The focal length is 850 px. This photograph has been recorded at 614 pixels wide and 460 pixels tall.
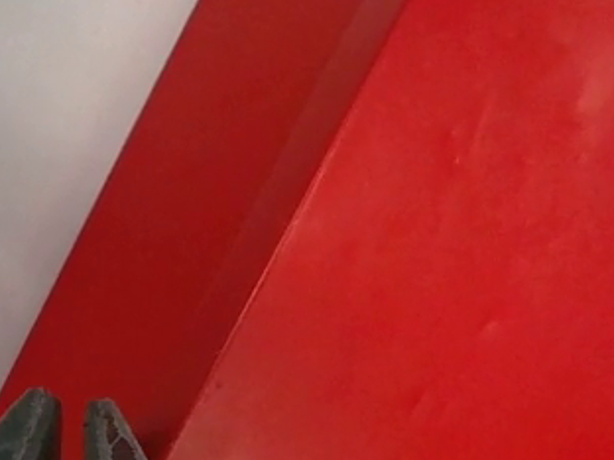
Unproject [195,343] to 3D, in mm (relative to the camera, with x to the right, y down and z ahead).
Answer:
(-20, 20, 151)

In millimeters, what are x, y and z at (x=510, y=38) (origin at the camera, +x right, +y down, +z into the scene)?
(33, -32, 159)

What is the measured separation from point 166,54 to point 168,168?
3.0 cm

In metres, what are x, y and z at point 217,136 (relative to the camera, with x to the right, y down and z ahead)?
(-0.018, -0.018, 0.169)

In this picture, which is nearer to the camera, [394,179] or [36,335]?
[394,179]

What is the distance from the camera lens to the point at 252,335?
0.487ft

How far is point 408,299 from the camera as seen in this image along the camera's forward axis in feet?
0.540

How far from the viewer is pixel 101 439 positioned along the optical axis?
0.111 m

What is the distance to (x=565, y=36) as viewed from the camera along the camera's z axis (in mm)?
165

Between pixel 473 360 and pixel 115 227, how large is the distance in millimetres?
77

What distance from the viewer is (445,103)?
6.15 inches

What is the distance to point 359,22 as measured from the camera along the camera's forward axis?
0.503ft

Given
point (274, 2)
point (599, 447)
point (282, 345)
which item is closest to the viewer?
point (282, 345)

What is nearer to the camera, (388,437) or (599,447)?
(388,437)

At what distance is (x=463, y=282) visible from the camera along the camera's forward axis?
0.170 m

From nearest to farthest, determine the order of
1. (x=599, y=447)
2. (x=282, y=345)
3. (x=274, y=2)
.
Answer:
1. (x=282, y=345)
2. (x=274, y=2)
3. (x=599, y=447)

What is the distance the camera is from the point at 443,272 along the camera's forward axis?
16.7cm

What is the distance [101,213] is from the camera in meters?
0.186

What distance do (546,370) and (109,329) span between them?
0.294 feet

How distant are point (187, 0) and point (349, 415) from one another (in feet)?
0.312

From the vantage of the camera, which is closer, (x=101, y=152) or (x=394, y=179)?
(x=394, y=179)

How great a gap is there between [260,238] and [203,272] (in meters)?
0.014

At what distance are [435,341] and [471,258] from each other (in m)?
0.017
